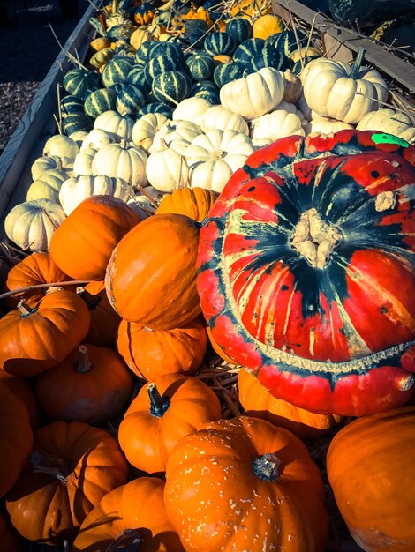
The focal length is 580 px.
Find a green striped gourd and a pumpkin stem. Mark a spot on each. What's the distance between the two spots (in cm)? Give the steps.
Green striped gourd: at (171, 86), depth ≈ 98.7 cm
Pumpkin stem: at (126, 541), depth ≈ 42.6 cm
Difference in the image plane ≈ 51.7 cm
Depth difference = 98.7 - 42.6 = 56.1 cm
Straight-line distance = √(difference in the image plane² + depth difference²) = √(51.7² + 56.1²) = 76.3 cm
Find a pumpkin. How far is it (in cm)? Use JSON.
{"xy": [245, 488], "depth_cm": 41.4}
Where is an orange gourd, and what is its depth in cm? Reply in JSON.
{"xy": [64, 481], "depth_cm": 49.3}
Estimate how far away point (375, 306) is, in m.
0.401
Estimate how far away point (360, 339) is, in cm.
40.9
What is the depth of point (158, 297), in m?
0.519
